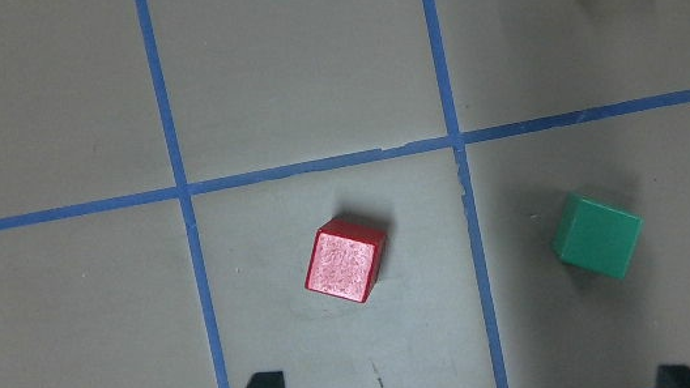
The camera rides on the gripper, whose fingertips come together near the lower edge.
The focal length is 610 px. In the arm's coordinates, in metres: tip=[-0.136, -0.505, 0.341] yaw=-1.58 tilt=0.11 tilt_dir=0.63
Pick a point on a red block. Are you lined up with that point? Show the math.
Red block: pixel (344, 265)
Spot straight below the gripper: (466, 224)
Gap right in the image: about -0.094 m
Gap up in the image: about -0.026 m
Image right, in the arm's axes = (cos(yaw), sin(yaw)) = (cos(-1.58), sin(-1.58)) = (-0.009, -1.000)
Image up, in the arm's axes = (-sin(yaw), cos(yaw)) = (1.000, -0.009)
Move = gap right * image right + gap up * image up = -0.094 * (-0.009, -1.000) + (-0.026) * (1.000, -0.009) = (-0.025, 0.094) m
New position = tip + move = (-0.136, -0.505) + (-0.025, 0.094) = (-0.161, -0.411) m
Distance to move = sqrt((-0.025)^2 + 0.094^2) = 0.097 m
Lined up (within 0.02 m)? 0.097 >= 0.02, so no
